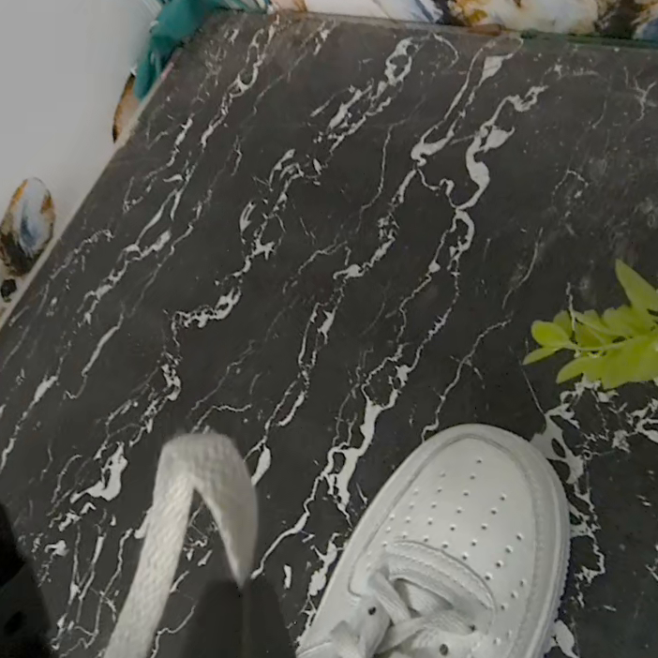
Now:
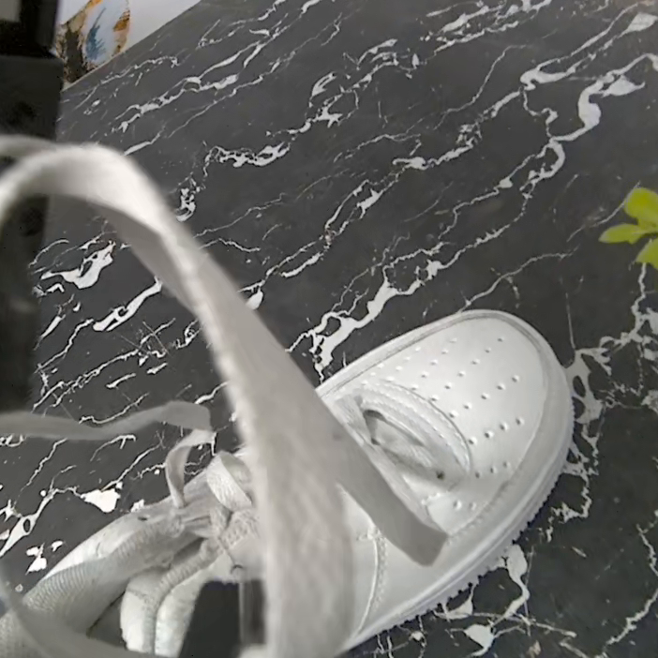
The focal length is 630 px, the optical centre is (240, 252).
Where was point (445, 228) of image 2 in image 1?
[399, 329]
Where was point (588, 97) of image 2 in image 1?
[473, 157]
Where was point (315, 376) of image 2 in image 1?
[343, 520]
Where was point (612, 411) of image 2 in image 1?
[592, 463]
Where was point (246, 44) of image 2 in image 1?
[165, 195]
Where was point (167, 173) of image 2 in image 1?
[143, 355]
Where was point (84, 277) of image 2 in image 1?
[109, 488]
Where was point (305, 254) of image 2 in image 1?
[291, 397]
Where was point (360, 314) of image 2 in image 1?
[358, 441]
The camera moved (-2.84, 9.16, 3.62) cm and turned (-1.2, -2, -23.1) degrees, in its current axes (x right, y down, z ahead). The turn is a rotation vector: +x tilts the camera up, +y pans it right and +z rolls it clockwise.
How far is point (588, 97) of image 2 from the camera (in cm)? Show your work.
Same point in image 1: (473, 157)
Lens distortion: small, but non-square pixels can throw off triangulation
Estimated depth ≈ 39.5 cm
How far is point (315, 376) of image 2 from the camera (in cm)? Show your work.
Same point in image 1: (343, 520)
Lens distortion: small, but non-square pixels can throw off triangulation
Estimated depth ≈ 34.0 cm
